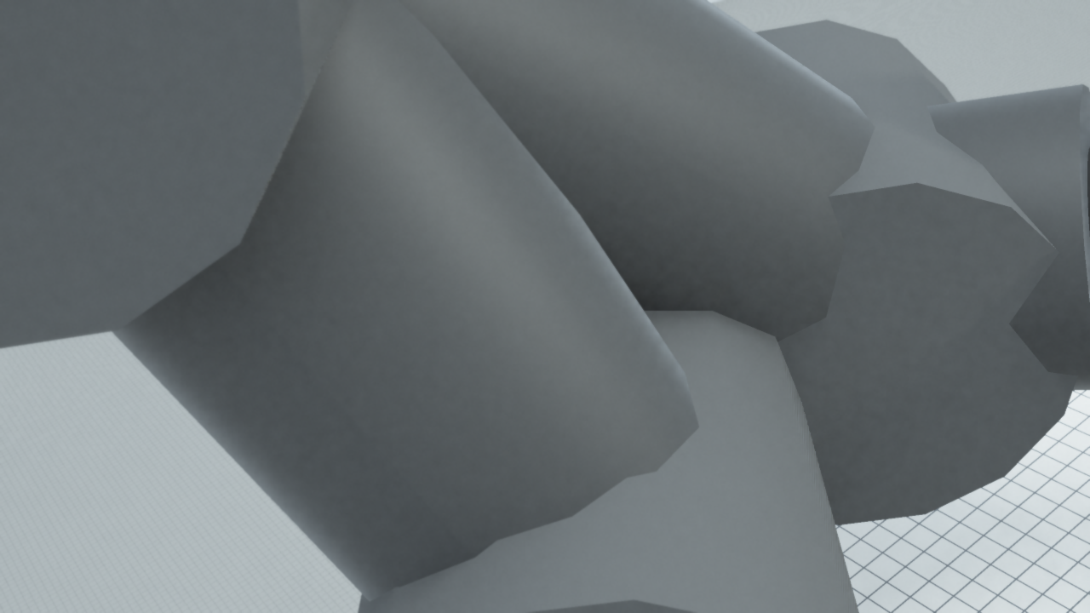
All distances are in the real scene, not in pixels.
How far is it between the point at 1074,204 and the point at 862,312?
0.054 meters

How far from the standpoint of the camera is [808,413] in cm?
30.2

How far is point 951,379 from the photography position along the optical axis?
0.296 m

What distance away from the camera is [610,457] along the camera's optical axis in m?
0.209

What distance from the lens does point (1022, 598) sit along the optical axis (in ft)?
1.245

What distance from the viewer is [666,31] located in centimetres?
23.1

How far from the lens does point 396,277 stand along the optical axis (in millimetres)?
181

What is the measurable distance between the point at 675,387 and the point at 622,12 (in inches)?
2.84

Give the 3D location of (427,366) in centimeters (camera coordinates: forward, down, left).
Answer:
(18.8, 1.0, 1.9)

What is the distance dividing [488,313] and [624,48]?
0.202 ft

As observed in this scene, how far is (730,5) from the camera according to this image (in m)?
2.863

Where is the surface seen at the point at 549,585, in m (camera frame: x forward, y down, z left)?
(0.193, 0.046, -0.001)

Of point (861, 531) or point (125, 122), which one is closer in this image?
point (125, 122)

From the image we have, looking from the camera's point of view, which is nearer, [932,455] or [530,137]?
[530,137]

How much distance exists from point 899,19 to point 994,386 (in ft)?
8.136

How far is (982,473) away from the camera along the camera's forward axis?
0.312m

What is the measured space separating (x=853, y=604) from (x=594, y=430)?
7.0 centimetres

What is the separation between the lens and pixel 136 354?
0.198m

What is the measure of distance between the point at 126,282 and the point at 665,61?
11.5 centimetres

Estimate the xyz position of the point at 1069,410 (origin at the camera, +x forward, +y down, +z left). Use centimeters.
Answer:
(45.0, 4.0, -20.0)

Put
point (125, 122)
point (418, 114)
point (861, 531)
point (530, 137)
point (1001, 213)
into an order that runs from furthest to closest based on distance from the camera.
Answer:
point (861, 531) → point (1001, 213) → point (530, 137) → point (418, 114) → point (125, 122)

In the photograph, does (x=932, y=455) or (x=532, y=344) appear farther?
(x=932, y=455)

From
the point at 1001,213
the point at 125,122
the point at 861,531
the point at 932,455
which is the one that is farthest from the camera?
the point at 861,531
